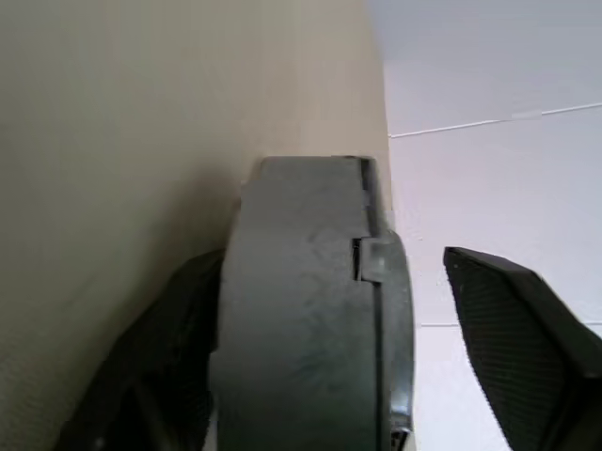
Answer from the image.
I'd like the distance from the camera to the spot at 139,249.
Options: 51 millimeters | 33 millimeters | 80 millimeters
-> 80 millimeters
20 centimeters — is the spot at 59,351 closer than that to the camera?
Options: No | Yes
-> Yes
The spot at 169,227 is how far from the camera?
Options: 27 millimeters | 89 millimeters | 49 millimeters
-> 89 millimeters
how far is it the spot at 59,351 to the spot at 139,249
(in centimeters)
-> 2.5 centimeters
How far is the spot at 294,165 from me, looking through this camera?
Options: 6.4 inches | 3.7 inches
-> 3.7 inches
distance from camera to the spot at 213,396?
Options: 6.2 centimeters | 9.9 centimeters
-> 6.2 centimeters
